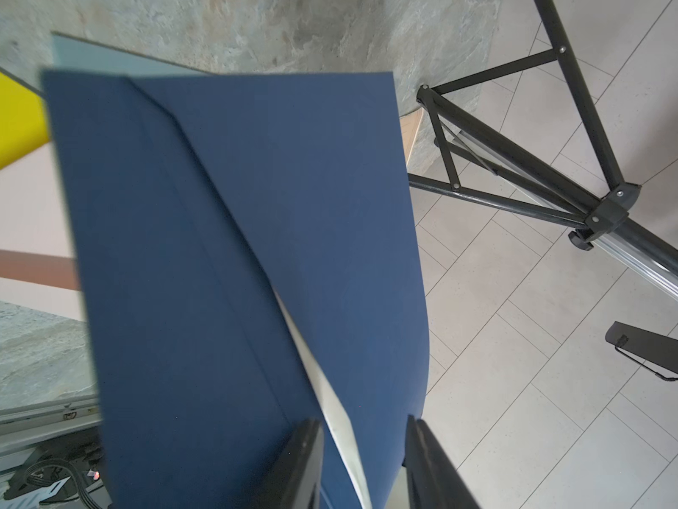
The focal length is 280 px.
Question: In which lateral direction, left or right, does the navy envelope sit relative to the gripper? Answer in a sentence.
Answer: Measured against the claw, the navy envelope lies left.

Question: As viewed from the wrist camera, by how much is the navy envelope above or below the gripper's line? (Unit: millimeters) Answer in a sentence.
Answer: According to the wrist camera, the navy envelope sits relative to the claw's center line at 58 mm up.

Question: I'd like the distance from the camera to the navy envelope. (Unit: millimeters) Answer in a sentence.
Answer: Looking through the camera, the navy envelope is about 98 mm away.

